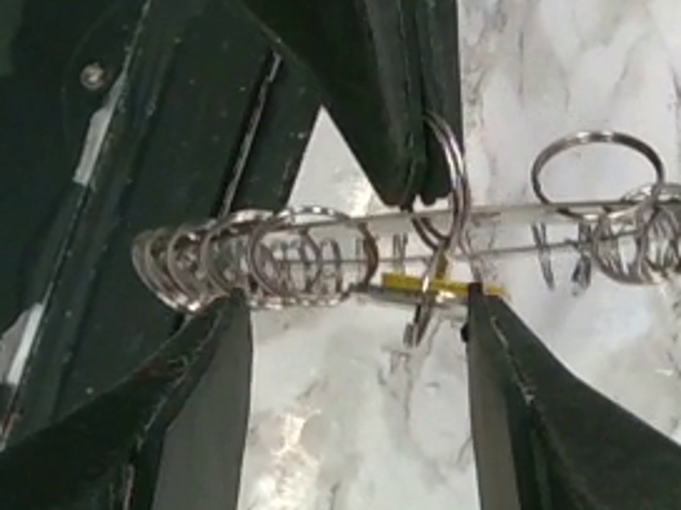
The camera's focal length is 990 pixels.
Give me the depth of pixel (x=554, y=81).
A. 41.0 centimetres B. 78.5 centimetres
A. 41.0 centimetres
By how much does the camera's distance to pixel (x=522, y=146) exceed its distance to pixel (x=379, y=76)?
A. 112.7 centimetres B. 54.2 centimetres C. 234.2 centimetres D. 26.1 centimetres
D. 26.1 centimetres
Is pixel (x=194, y=156) in excess of 21 centimetres from the lens?
A. Yes B. No
A. Yes
Please determine how far apart pixel (x=194, y=156) and pixel (x=93, y=486) are.
A. 57.5 centimetres B. 24.0 centimetres C. 37.2 centimetres D. 89.0 centimetres
C. 37.2 centimetres
Which sits in front relative to the camera, pixel (x=93, y=486) or pixel (x=386, y=371)?
A. pixel (x=93, y=486) B. pixel (x=386, y=371)
A. pixel (x=93, y=486)
Quick one: depth of pixel (x=108, y=211)?
A. 81.6 centimetres B. 265.7 centimetres C. 147.2 centimetres D. 45.2 centimetres
D. 45.2 centimetres
